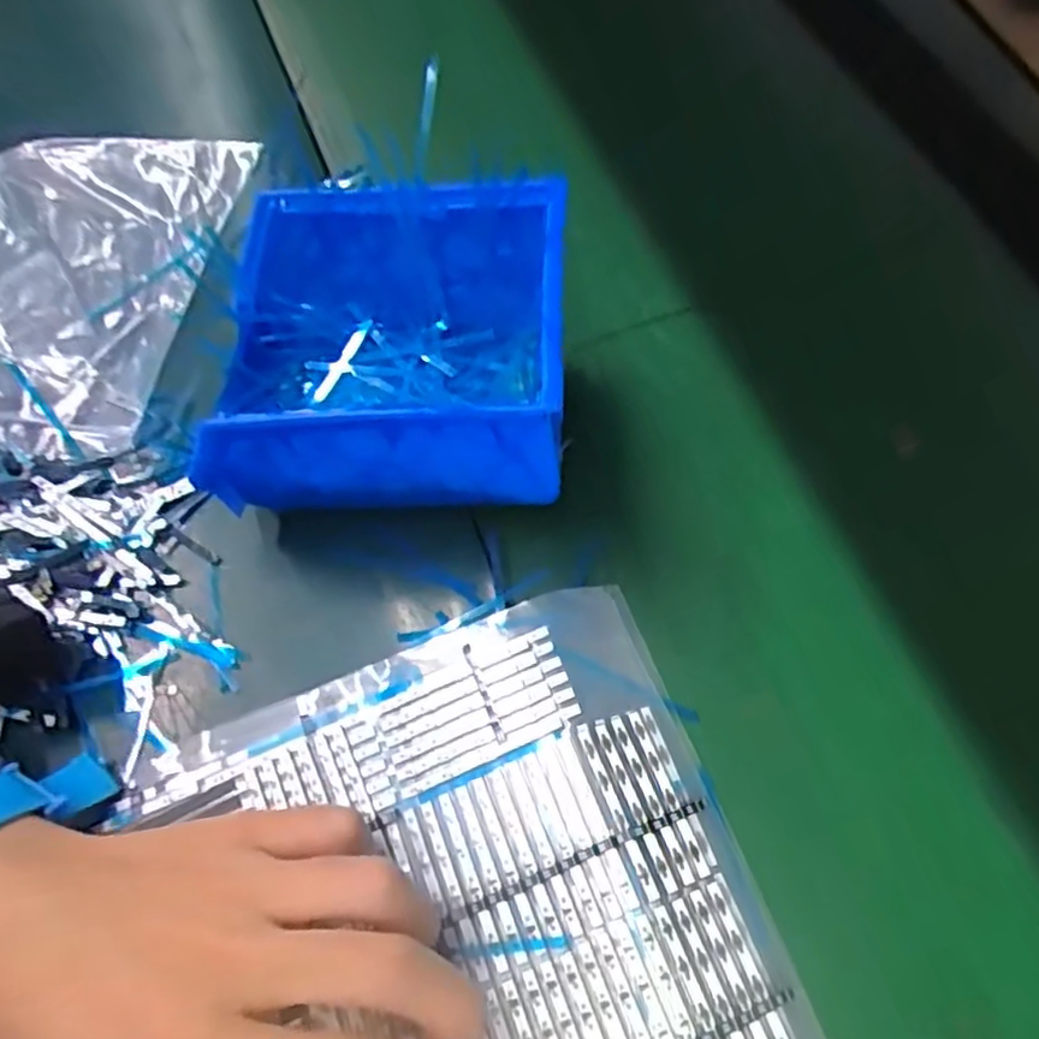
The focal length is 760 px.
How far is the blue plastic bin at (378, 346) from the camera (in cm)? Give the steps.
Endpoints: (192, 446), (562, 444)
Real size ≈ 14.5 cm
Size in the image = sqrt((562 - 192)^2 + (446 - 444)^2) = 370 px
Depth = focal length * real size / size in the image = 760 * 14.5 / 370 = 29.8 cm
